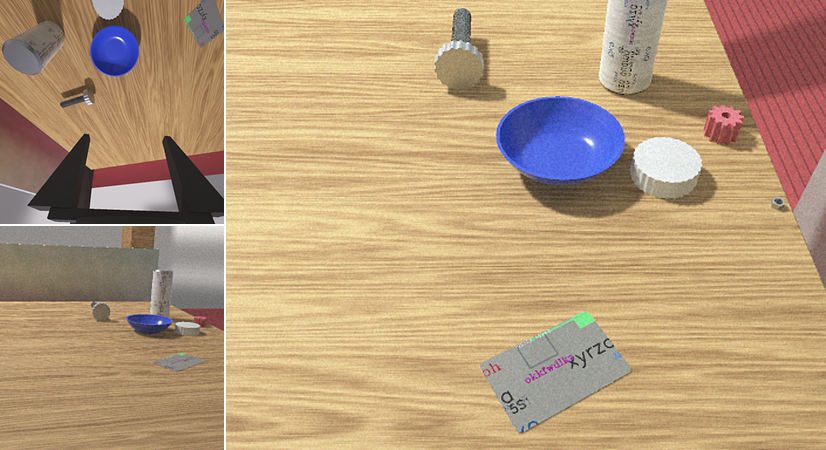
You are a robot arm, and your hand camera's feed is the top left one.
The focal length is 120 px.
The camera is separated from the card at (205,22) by 259mm.
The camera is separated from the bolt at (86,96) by 353mm.
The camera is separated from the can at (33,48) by 182mm.
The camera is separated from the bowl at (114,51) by 301mm.
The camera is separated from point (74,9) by 250mm.
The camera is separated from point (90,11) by 253mm.
